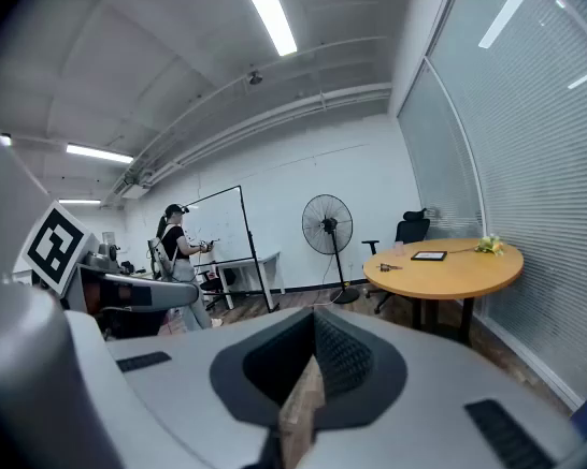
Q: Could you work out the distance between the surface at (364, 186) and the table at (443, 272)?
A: approx. 1.82m
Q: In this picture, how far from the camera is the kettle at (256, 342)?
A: I can't answer that: there isn't a kettle in the photo.
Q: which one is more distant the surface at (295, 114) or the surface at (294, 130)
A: the surface at (294, 130)
